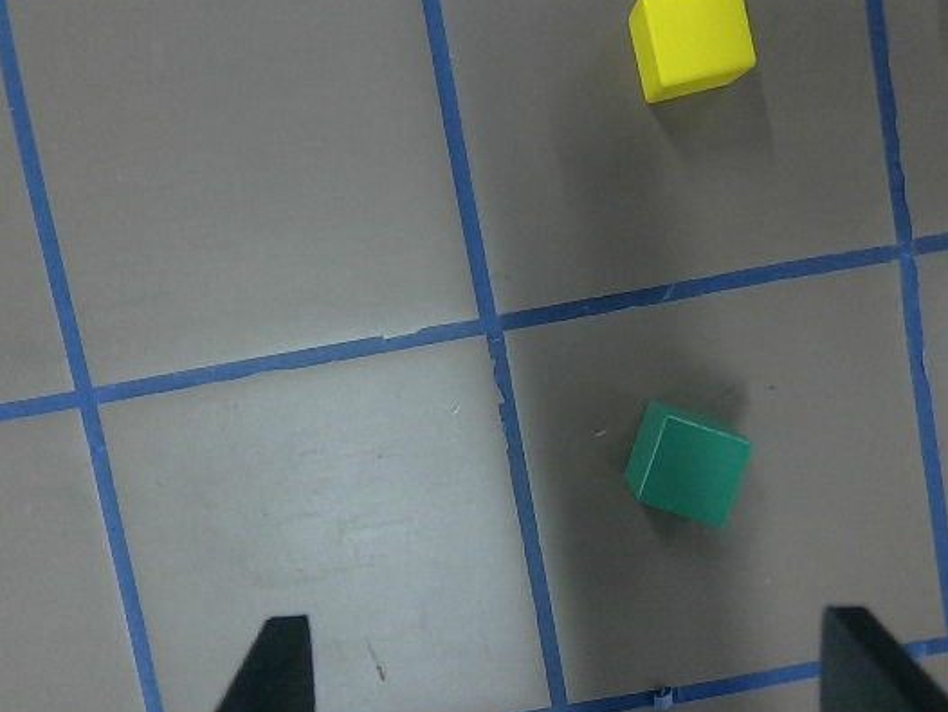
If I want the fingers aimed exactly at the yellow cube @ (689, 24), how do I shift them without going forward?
Right: 85 mm, up: 183 mm

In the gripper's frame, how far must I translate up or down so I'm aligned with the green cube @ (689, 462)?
Down: 42 mm

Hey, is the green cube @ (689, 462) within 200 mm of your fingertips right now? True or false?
False

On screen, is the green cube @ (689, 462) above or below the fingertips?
Above

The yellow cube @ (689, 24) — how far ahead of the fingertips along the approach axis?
Around 279 mm

